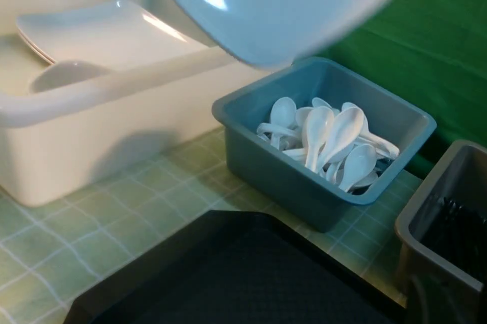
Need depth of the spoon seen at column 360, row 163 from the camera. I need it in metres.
0.644 metres
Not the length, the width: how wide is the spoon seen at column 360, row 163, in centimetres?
3.8 centimetres
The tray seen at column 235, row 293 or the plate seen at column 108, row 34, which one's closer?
the tray
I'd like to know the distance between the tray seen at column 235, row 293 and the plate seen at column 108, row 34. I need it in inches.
21.5 inches
